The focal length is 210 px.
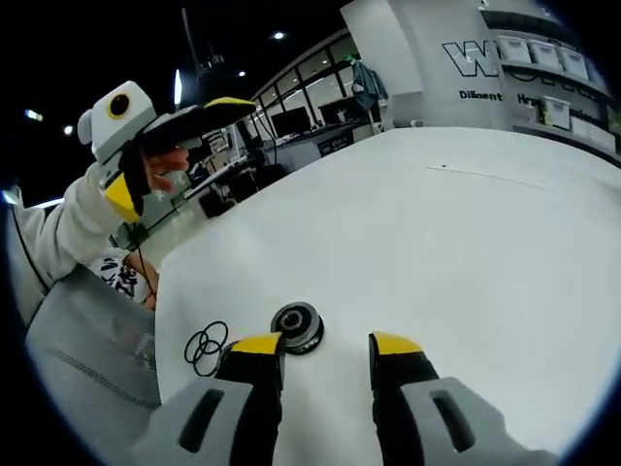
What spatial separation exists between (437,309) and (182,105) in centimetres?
448.1

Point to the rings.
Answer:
[206,346]

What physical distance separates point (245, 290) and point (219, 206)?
3918mm

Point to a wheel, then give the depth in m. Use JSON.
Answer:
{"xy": [298, 327], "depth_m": 0.141}

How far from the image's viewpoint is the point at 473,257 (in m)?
0.156

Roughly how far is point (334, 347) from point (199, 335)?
0.524ft

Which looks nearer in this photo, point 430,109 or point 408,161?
point 408,161

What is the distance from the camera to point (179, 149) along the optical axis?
0.556 ft

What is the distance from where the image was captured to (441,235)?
0.198 meters

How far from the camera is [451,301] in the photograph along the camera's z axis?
0.436 ft

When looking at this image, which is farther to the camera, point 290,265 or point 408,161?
point 408,161

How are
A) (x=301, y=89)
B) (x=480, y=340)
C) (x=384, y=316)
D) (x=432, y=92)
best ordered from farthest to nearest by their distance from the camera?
1. (x=301, y=89)
2. (x=432, y=92)
3. (x=384, y=316)
4. (x=480, y=340)

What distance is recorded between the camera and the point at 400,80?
1648 mm

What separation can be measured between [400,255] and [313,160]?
2117 mm

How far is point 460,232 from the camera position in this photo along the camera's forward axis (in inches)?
7.45

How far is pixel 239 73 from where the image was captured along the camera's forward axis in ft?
9.544

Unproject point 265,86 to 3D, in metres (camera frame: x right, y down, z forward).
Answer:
(-1.320, -3.575, 3.745)

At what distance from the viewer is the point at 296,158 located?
89.02 inches

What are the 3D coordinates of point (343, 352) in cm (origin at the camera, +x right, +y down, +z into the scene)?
(1.7, 8.4, 13.3)
